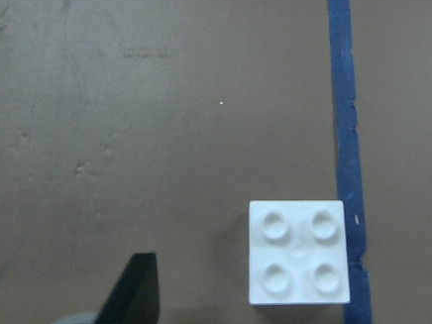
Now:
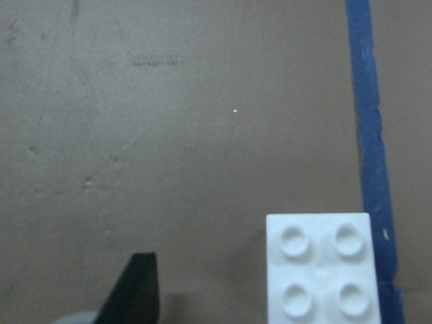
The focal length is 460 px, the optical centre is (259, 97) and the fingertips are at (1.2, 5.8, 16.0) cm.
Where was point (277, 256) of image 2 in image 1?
[258, 238]
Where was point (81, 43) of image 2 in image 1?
[73, 33]
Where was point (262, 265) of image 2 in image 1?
[243, 246]
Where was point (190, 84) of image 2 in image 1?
[179, 77]
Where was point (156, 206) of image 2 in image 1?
[144, 191]
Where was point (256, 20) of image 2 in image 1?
[242, 16]
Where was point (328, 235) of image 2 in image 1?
[305, 220]
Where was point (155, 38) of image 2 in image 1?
[145, 30]
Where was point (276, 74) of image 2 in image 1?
[261, 69]
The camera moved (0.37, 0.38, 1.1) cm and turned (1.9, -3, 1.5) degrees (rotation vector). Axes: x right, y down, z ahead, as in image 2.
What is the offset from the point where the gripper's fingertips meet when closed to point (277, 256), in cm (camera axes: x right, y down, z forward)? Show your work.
Same point in image 1: (258, 238)
Lens distortion: small
With the camera's turn undone = (258, 238) rotated by (-1.9, 3, -1.5) degrees = (286, 255)
Disparity in x = 286 - 277 = 9 px, too small to triangulate
Depth by eye ≈ 13.9 cm
Right of the camera = (x - centre x) * depth / focal length = (277 - 259) * 13.9 / 460 = 0.5 cm
Down from the camera = (y - centre y) * depth / focal length = (256 - 97) * 13.9 / 460 = 4.8 cm
From the fingertips = (right, down, depth) - fingertips = (0.5, 4.8, 13.9) - (1.2, 5.8, 16.0) = (-0.7, -1.0, -2.1) cm
If I closed now, would that point be between the fingertips? maybe
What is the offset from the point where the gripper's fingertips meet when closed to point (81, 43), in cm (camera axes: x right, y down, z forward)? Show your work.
Same point in image 1: (73, 33)
Lens distortion: small
With the camera's turn undone = (73, 33) rotated by (-1.9, 3, -1.5) degrees = (100, 54)
Disparity in x = 100 - 81 = 19 px
Pixels from centre = 100 - 259 = -159 px
Depth = (focal length * move right - pixels from centre * move ahead) / disparity = (460 * 0.37 - (-159) * 1.1) / 19 = (170.2 - (-174.9)) / 19 = 345.1 / 19 = 18.2 cm
Right of the camera = (x - centre x) * depth / focal length = (81 - 259) * 18.2 / 460 = -7.0 cm
Down from the camera = (y - centre y) * depth / focal length = (43 - 97) * 18.2 / 460 = -2.1 cm
From the fingertips = (right, down, depth) - fingertips = (-7.0, -2.1, 18.2) - (1.2, 5.8, 16.0) = (-8.2, -7.9, 2.2) cm
If I closed now, would that point be between the fingertips? no
